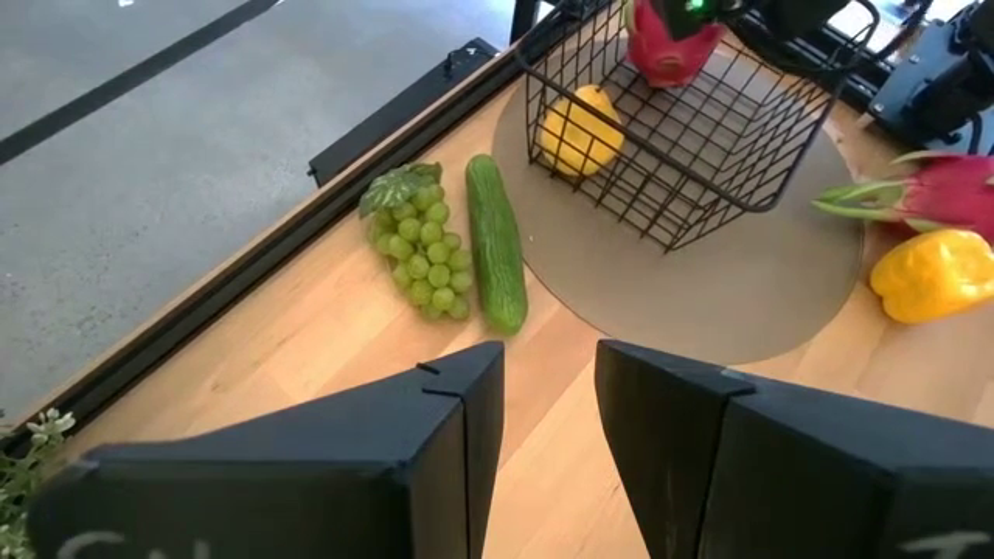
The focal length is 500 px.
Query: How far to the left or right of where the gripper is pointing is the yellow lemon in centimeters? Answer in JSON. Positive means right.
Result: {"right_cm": 5.9}
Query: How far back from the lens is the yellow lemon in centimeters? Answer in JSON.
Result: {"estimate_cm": 43.9}
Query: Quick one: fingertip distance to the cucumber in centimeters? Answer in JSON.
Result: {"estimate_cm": 32.7}
